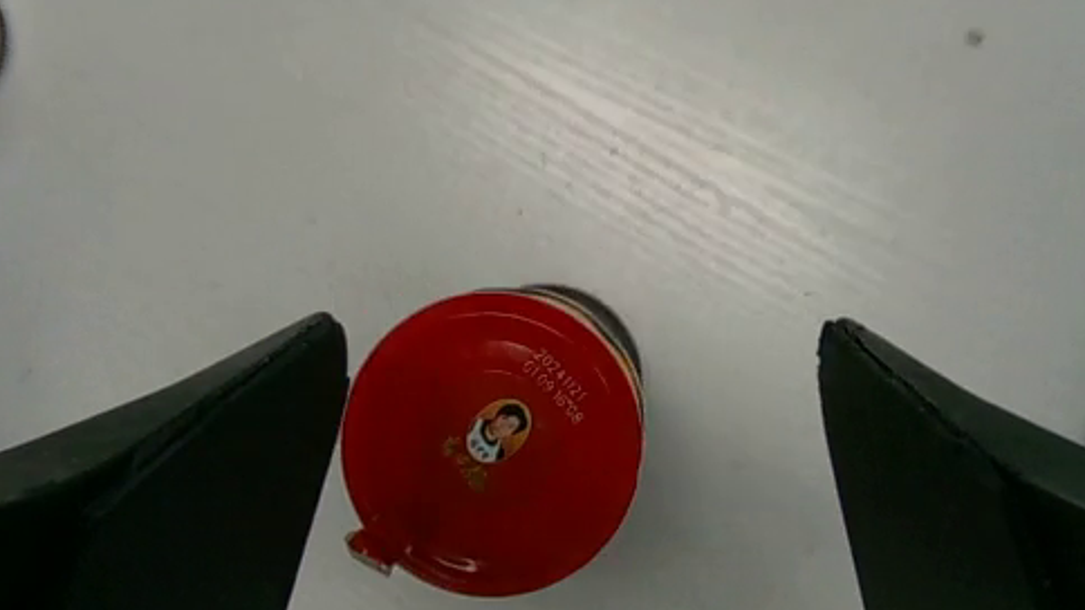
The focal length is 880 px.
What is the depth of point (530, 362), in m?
0.187
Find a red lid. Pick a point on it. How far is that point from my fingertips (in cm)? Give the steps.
Where the fingertips would meet: at (582, 335), depth ≈ 14.9 cm
Red lid: at (492, 438), depth ≈ 18.6 cm
Ahead = object depth - fingertip depth = 18.6 - 14.9 = 3.7 cm
Right of the fingertips ≈ -2.1 cm
Down from the fingertips ≈ 2.6 cm
Straight-line distance = sqrt(ahead^2 + right^2 + down^2) = sqrt(3.7^2 + (-2.1)^2 + 2.6^2) = 5.0 cm
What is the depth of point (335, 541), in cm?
32.0
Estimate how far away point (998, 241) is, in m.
0.320
